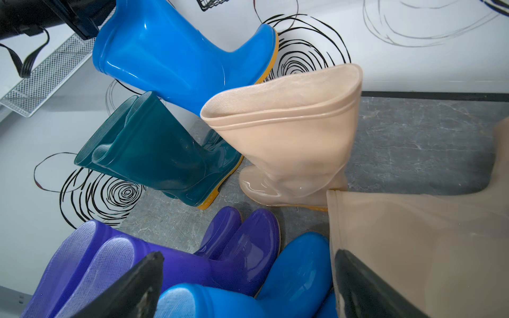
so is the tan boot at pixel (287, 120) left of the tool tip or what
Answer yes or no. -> no
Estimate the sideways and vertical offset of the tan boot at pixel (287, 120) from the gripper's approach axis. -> 3.5cm right and 4.2cm up
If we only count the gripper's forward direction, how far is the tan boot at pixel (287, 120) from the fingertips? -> ~10.4cm
